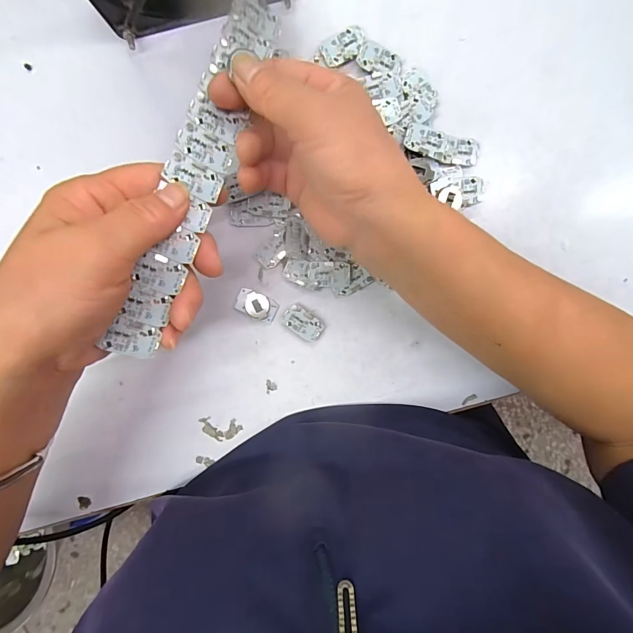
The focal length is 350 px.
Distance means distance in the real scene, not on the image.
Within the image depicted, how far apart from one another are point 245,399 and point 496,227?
227 mm

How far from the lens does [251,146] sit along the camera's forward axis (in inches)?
7.46

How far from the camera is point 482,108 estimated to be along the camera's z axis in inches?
9.77

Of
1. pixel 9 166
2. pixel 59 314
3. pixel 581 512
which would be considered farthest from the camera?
pixel 9 166

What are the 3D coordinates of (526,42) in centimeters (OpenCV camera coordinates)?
(14.5, -19.0, 24.6)

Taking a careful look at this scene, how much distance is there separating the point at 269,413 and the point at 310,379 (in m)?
0.042

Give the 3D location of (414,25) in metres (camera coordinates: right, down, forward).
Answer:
(0.066, -0.197, 0.241)

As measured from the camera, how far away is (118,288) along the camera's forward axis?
15.6cm

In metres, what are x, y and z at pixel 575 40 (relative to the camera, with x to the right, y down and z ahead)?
(0.179, -0.192, 0.246)

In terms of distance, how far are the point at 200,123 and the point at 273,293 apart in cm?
11.7

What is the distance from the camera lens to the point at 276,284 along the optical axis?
10.34 inches

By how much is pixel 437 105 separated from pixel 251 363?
0.748ft

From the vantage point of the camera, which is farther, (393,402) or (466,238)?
(393,402)

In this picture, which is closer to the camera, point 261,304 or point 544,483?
point 544,483

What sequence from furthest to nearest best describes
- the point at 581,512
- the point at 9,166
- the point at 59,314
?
the point at 9,166 > the point at 581,512 > the point at 59,314

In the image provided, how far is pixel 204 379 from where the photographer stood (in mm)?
272

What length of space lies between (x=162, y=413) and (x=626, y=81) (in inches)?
16.36

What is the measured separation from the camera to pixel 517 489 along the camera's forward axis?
18.6 cm

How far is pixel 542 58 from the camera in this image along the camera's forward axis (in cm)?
24.8

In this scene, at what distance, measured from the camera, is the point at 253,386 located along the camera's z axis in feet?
0.895

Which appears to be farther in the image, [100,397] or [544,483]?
[100,397]

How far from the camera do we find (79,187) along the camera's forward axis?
0.530ft

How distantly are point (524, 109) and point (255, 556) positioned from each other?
0.328m
